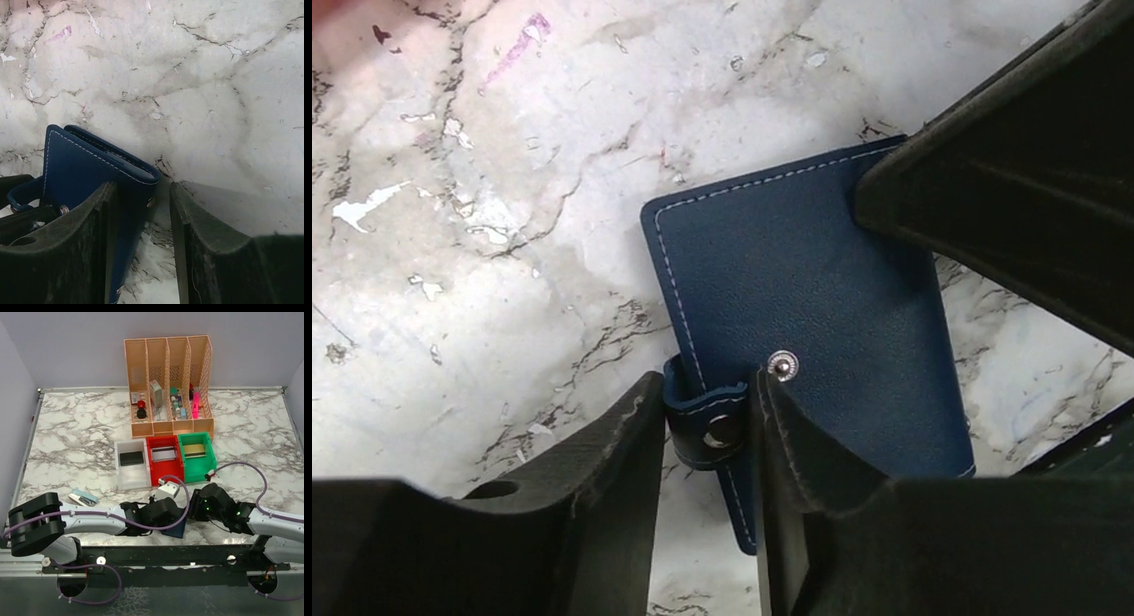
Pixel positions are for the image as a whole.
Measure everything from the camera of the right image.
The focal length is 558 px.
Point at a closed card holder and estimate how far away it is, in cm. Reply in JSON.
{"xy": [804, 308], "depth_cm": 15.2}
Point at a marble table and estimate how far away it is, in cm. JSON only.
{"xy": [445, 192], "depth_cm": 14.9}
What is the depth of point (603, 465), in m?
0.083
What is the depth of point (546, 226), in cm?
15.4
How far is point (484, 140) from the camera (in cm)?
14.9
